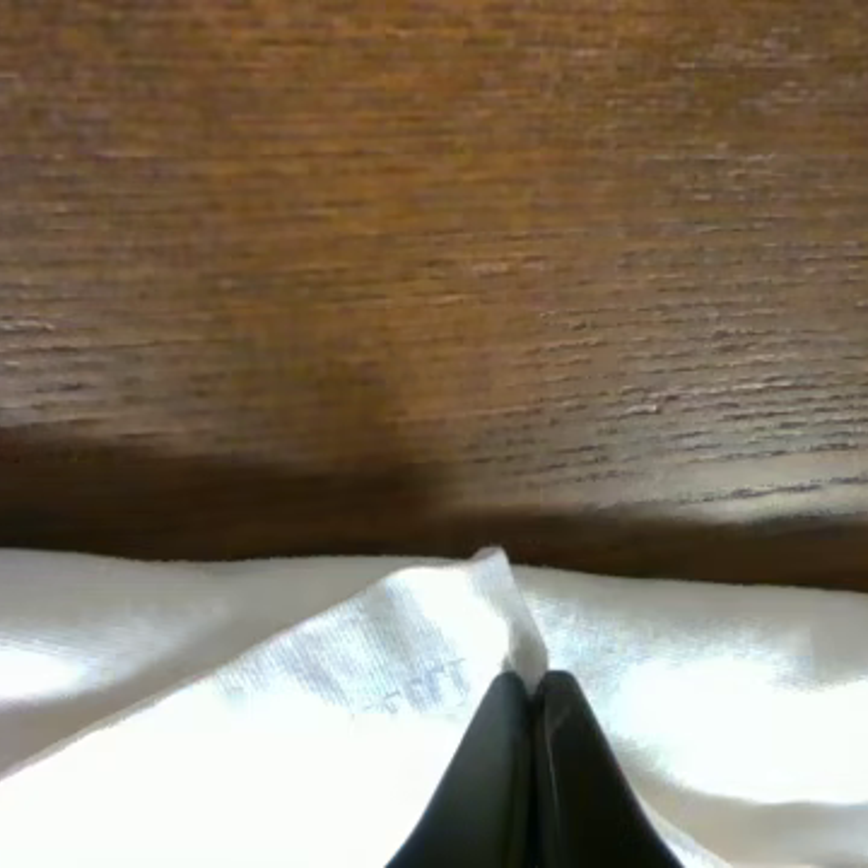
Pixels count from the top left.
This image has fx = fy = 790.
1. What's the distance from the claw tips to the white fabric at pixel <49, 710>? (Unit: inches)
~2.5 inches.
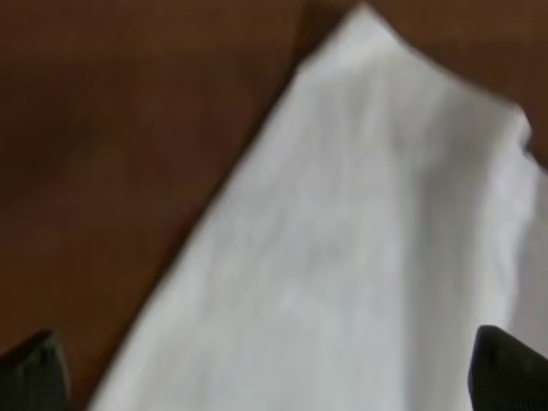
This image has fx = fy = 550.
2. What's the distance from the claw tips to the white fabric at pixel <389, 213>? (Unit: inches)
~4.4 inches.
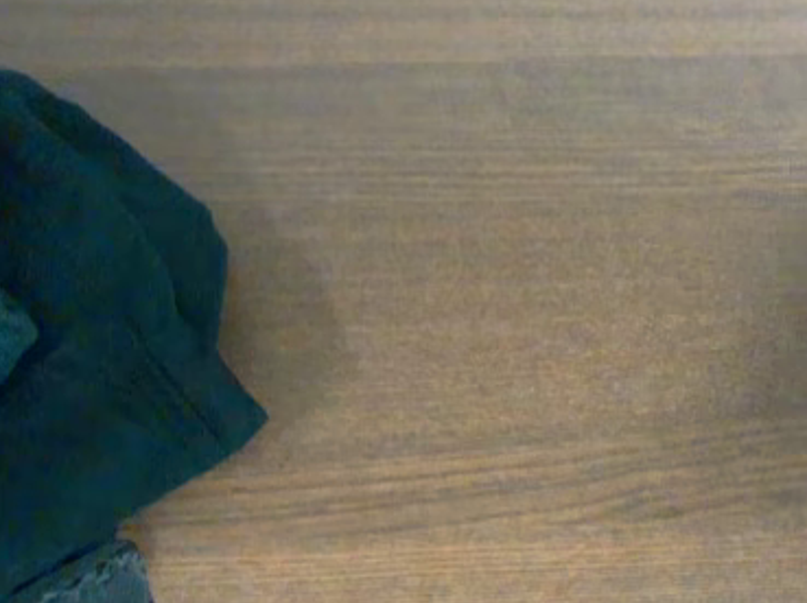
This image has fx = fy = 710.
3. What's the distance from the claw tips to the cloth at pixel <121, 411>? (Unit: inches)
~8.3 inches.
